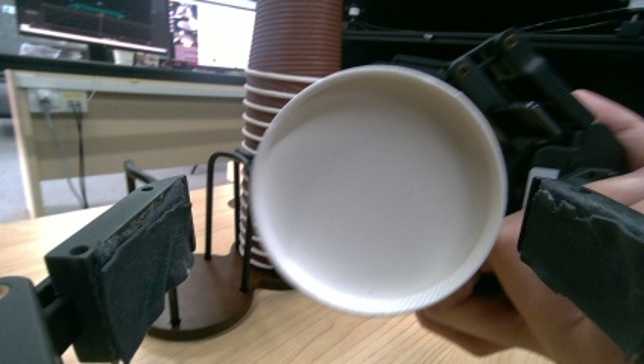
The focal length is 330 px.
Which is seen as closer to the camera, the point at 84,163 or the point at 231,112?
the point at 84,163

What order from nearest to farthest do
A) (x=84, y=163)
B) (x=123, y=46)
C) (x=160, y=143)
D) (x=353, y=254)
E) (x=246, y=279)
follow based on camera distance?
(x=353, y=254)
(x=246, y=279)
(x=84, y=163)
(x=160, y=143)
(x=123, y=46)

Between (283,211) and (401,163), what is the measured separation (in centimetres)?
3.1

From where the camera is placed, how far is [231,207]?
494 millimetres

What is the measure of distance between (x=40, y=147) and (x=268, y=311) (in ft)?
4.543

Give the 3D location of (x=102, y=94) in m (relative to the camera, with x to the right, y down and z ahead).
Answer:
(-0.873, -0.349, 1.300)

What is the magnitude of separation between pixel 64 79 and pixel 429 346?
4.847 feet

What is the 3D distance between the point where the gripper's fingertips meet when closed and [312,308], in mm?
225

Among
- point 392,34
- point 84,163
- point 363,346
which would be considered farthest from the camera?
point 84,163

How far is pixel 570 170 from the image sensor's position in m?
0.135

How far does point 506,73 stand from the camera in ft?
0.448

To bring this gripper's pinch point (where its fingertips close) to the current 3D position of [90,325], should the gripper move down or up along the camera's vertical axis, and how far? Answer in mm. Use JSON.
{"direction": "down", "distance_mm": 23}

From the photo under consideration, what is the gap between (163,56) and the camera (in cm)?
177.6

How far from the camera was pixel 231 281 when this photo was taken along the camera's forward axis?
0.312 meters

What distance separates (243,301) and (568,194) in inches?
10.35

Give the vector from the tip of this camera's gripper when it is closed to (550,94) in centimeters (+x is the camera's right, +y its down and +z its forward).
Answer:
(8.0, -4.2, 1.5)

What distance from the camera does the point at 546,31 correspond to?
0.959 meters

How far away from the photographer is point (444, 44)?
3.659 feet

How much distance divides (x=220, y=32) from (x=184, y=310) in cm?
202.1

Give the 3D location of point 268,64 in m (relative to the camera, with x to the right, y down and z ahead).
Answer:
(-0.044, -0.097, 0.270)

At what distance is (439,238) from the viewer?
7.6 cm

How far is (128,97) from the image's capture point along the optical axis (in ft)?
4.491

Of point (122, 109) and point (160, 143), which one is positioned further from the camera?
point (160, 143)

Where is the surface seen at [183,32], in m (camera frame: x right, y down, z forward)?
(-0.772, -0.834, 1.821)

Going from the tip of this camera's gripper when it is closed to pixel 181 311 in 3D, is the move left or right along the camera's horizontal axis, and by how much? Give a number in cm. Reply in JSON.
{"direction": "left", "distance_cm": 12.4}

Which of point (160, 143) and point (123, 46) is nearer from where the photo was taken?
point (160, 143)

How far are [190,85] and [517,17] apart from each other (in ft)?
4.301
